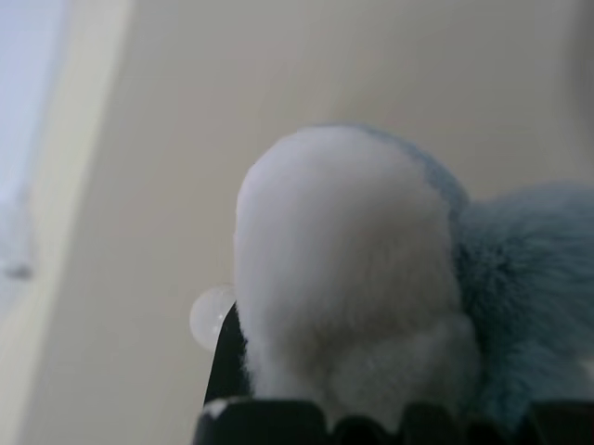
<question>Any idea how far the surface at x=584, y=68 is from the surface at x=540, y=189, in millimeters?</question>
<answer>A straight line from the surface at x=584, y=68 to the surface at x=540, y=189 would be 55 millimeters long.</answer>
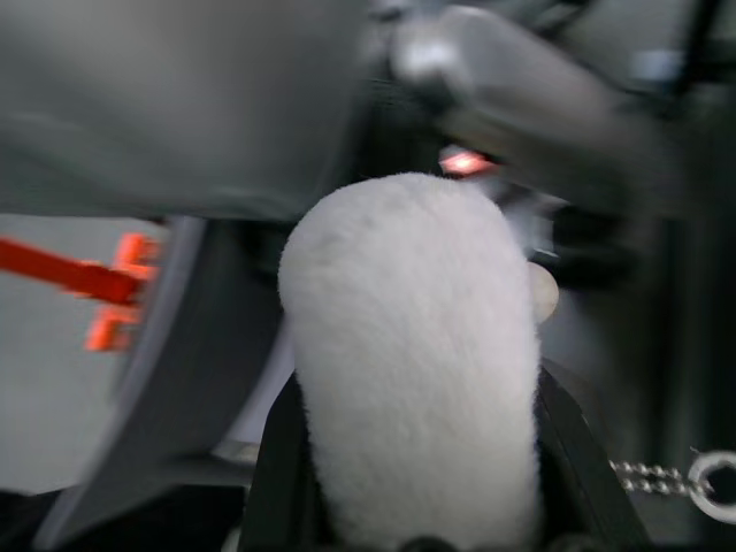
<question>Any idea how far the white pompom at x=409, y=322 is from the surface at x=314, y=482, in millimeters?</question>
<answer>A straight line from the white pompom at x=409, y=322 to the surface at x=314, y=482 would be 27 millimeters long.</answer>
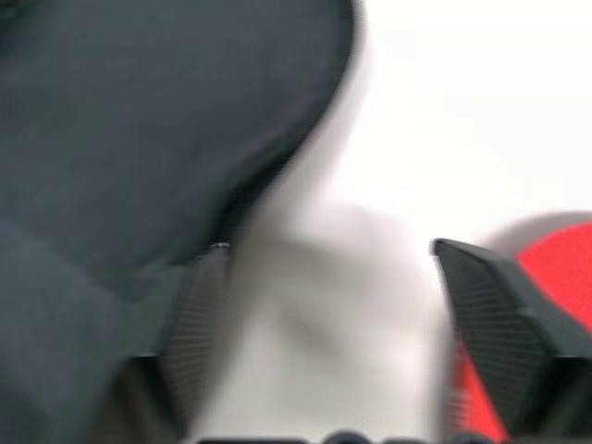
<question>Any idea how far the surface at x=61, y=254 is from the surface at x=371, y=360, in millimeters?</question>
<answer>A straight line from the surface at x=61, y=254 to the surface at x=371, y=360 would be 130 millimeters long.</answer>
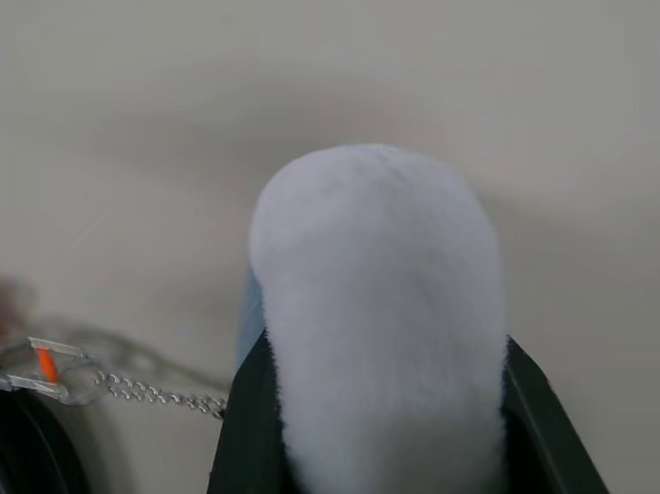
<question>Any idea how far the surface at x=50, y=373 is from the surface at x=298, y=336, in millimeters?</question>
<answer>A straight line from the surface at x=50, y=373 to the surface at x=298, y=336 would be 95 millimeters long.</answer>
